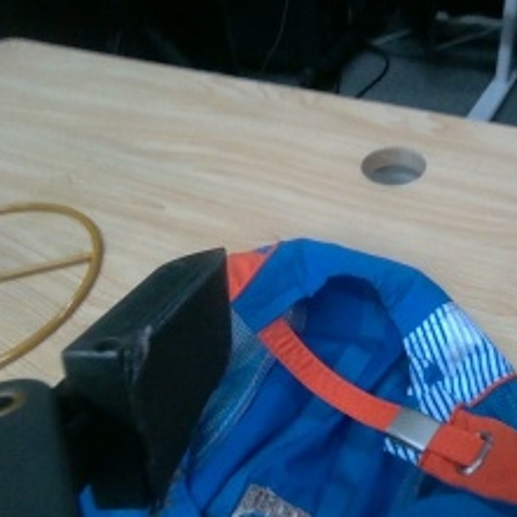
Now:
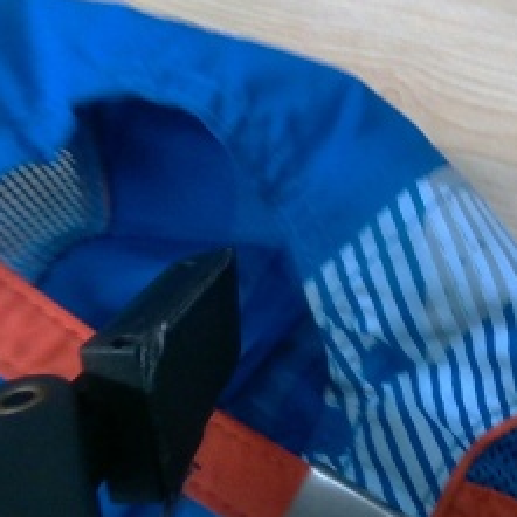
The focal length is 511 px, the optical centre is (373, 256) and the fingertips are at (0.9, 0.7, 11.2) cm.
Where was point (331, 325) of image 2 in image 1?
[412, 356]
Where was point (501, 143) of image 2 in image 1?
[480, 302]
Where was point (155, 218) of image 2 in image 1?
[325, 325]
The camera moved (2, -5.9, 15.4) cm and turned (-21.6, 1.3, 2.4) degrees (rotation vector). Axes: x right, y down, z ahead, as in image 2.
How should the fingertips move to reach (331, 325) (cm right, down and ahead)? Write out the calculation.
In image 1: (412, 356)
Lens distortion: small
With the camera's turn undone = (412, 356) rotated by (21.6, -1.3, -2.4) degrees = (400, 160)
Parallax in y = 160 - 325 = -165 px
Pixels from centre = 160 - 256 = -96 px
Depth = (focal length × move down - pixels from centre × move ahead) / parallax = (511 × (-5.9) - (-96) × 15.4) / (-165) = (-3014.9 - (-1478.4)) / (-165) = -1536.5 / (-165) = 9.3 cm
Right of the camera = (x - centre x) × depth / focal length = (331 - 373) × 9.3 / 511 = -0.8 cm
Down from the camera = (y - centre y) × depth / focal length = (325 - 256) × 9.3 / 511 = 1.3 cm
Offset = (right, down, depth) - fingertips = (-0.8, 1.3, 9.3) - (0.9, 0.7, 11.2) = (-1.7, 0.6, -1.9) cm
Is that point where the fingertips would close? yes
